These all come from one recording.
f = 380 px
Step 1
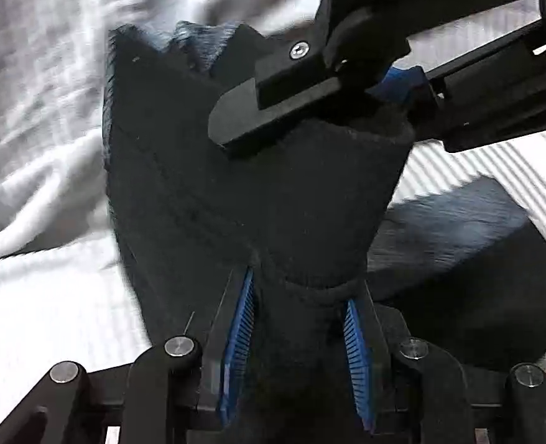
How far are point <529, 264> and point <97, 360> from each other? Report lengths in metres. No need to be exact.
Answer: 0.38
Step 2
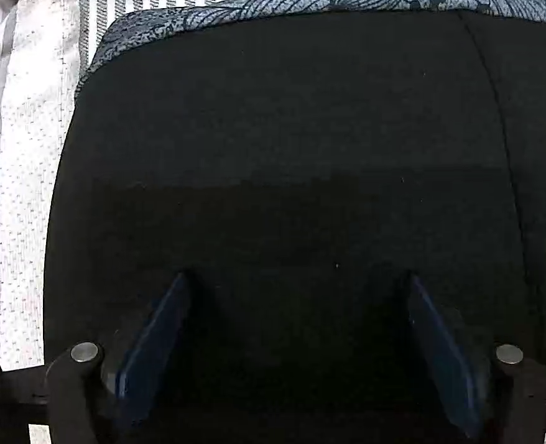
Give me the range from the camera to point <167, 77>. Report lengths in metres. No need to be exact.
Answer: 0.13
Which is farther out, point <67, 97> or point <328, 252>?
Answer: point <67, 97>
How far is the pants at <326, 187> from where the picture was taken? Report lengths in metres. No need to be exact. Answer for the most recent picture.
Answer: 0.11
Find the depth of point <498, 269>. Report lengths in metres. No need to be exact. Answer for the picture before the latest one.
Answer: 0.27
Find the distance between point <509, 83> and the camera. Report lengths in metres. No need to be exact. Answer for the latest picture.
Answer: 0.11
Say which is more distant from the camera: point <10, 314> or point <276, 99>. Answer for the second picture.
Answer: point <10, 314>
